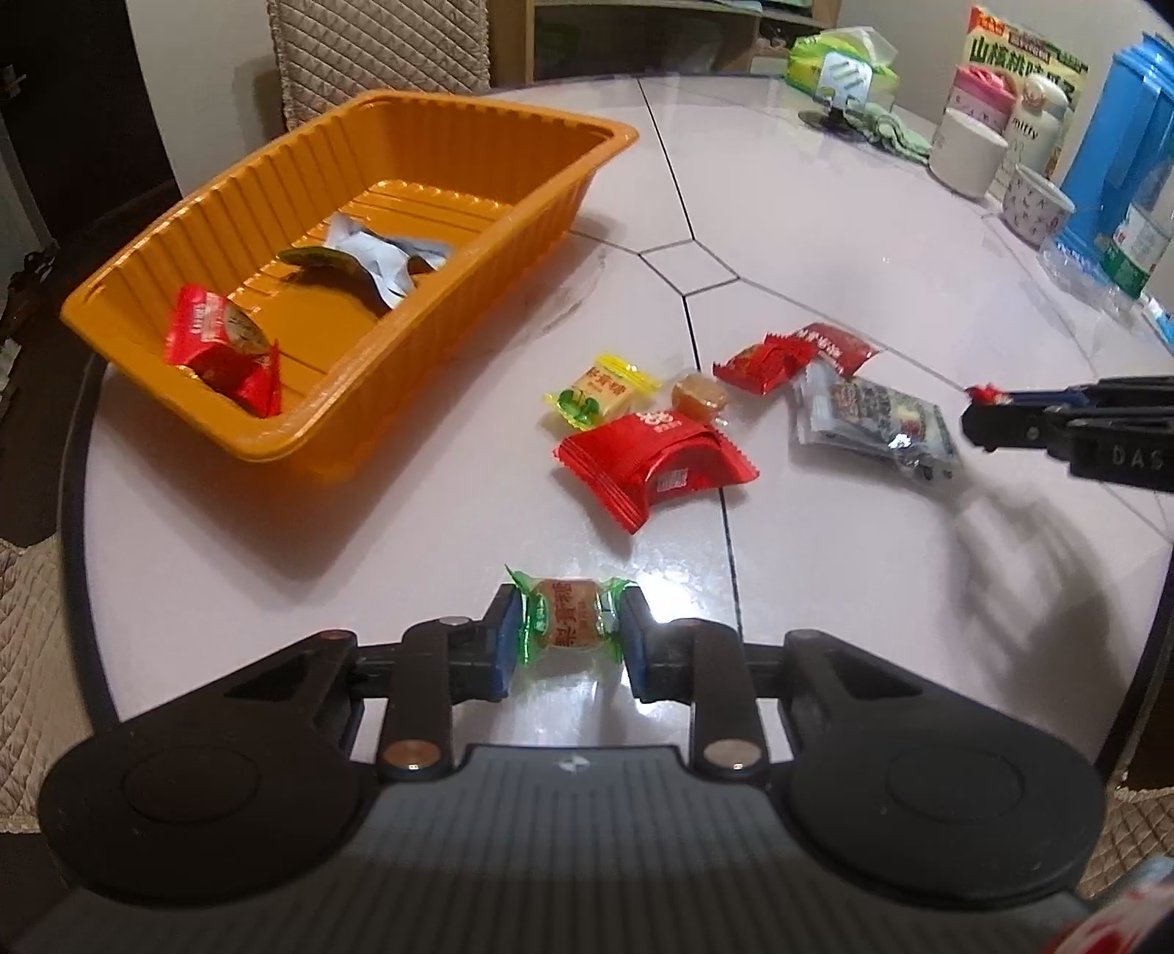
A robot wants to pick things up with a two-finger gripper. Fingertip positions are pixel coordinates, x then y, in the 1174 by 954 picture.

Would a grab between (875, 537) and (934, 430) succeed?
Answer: No

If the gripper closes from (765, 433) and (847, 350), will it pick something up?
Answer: Yes

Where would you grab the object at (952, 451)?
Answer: [[791, 459], [864, 368]]

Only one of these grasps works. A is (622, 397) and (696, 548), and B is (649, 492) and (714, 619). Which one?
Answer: A

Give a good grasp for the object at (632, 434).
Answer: [[594, 409], [713, 538]]

